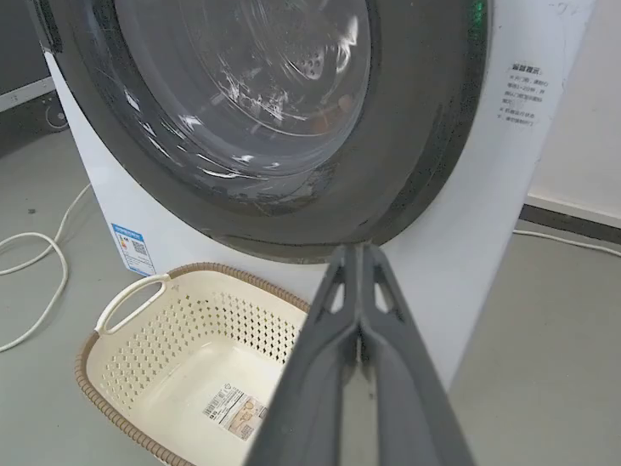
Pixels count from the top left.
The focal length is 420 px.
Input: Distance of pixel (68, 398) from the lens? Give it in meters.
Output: Approximately 0.64 meters
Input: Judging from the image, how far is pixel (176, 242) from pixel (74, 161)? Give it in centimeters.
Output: Approximately 72 centimeters
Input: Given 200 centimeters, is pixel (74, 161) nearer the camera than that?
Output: Yes
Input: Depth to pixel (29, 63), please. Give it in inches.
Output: Approximately 45 inches
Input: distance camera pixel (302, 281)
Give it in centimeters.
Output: Approximately 58 centimeters
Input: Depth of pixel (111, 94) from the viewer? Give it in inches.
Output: Approximately 20 inches
